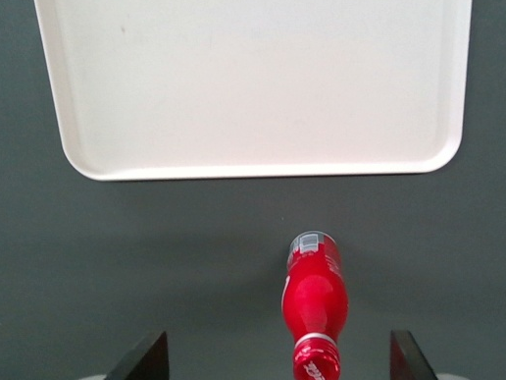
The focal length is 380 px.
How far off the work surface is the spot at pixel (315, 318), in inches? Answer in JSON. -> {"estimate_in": 6}
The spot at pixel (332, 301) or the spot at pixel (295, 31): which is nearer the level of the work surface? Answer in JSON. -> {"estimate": "spot at pixel (295, 31)"}
